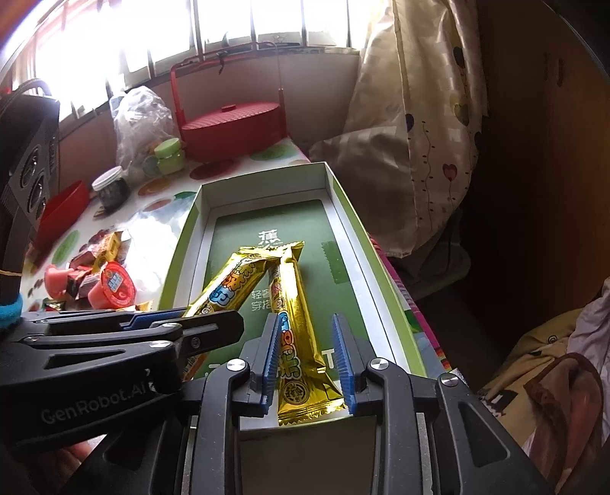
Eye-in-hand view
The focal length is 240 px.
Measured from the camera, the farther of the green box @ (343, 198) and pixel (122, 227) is pixel (122, 227).
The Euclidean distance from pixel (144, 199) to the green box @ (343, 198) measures 13 inches.
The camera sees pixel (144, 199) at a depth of 13 inches.
